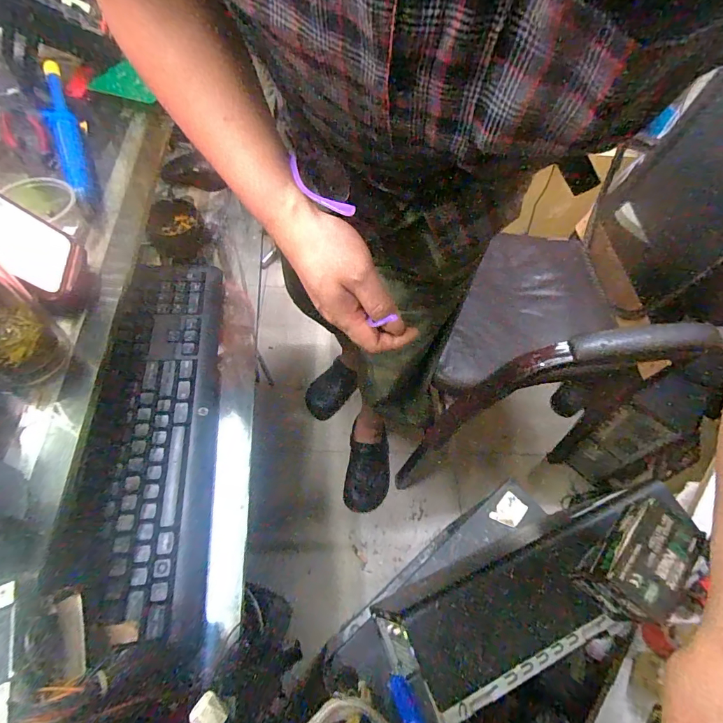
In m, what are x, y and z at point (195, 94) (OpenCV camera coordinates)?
(-0.134, -0.215, 0.325)

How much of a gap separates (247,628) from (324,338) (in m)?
0.847

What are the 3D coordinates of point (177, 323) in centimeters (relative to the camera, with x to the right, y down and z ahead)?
(-24.1, -5.0, 53.0)

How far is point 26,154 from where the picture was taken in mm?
532

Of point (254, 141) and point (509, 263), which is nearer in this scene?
point (254, 141)

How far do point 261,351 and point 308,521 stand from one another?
0.565 m

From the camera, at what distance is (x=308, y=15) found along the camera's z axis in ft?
0.804

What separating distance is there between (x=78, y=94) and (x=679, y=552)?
2.988ft

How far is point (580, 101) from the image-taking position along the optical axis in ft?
0.696

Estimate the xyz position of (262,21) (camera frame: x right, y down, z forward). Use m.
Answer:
(-0.066, -0.226, 0.269)

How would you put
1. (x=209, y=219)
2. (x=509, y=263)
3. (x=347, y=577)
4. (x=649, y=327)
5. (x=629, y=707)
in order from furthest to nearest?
1. (x=347, y=577)
2. (x=509, y=263)
3. (x=649, y=327)
4. (x=209, y=219)
5. (x=629, y=707)

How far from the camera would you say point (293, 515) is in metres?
1.133

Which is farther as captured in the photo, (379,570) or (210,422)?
(379,570)

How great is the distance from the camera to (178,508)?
40.9 centimetres

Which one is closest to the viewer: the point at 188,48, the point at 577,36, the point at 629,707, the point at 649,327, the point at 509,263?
the point at 577,36

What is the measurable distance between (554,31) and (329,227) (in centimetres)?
18.9

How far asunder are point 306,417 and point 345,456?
0.625 ft

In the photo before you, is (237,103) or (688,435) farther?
(688,435)

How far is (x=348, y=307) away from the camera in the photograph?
352 mm

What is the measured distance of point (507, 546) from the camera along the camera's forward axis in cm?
63.5

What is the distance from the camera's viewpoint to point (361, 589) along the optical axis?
3.343 ft

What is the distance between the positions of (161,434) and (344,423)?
82.0 cm

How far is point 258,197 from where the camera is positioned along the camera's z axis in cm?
33.7
